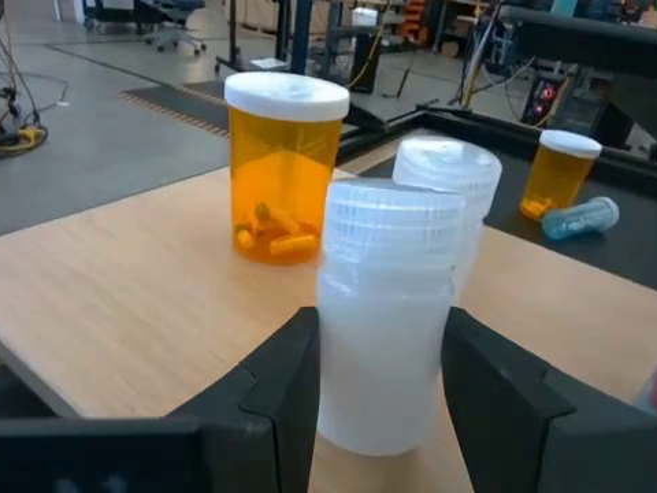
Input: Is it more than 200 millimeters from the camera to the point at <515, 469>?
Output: No
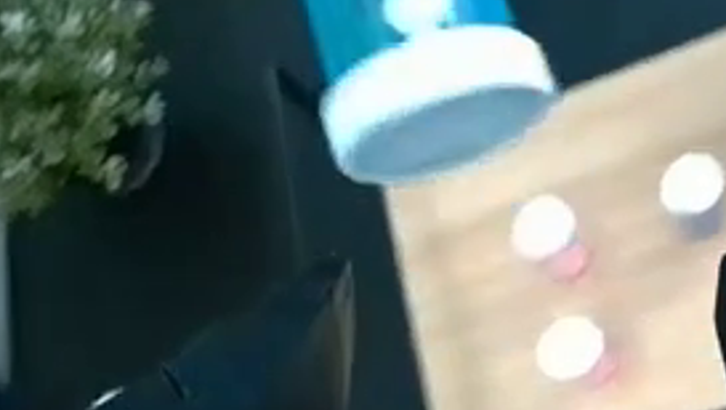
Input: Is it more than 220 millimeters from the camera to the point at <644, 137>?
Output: Yes
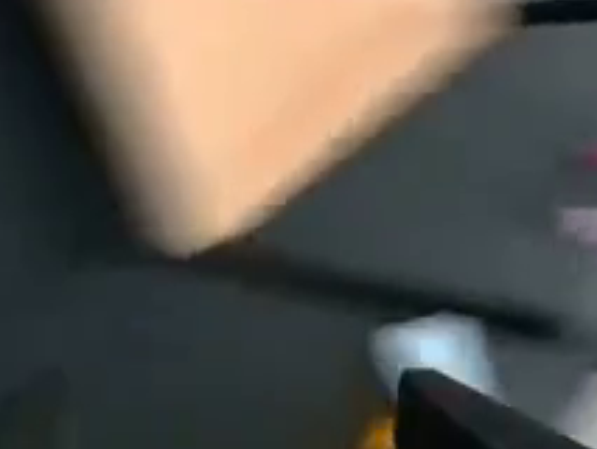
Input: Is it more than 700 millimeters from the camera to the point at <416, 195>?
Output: No
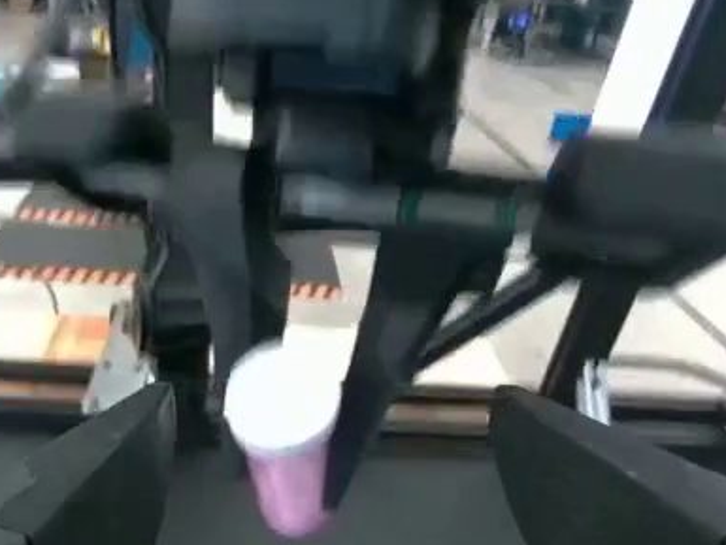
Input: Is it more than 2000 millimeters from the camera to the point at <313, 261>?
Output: Yes
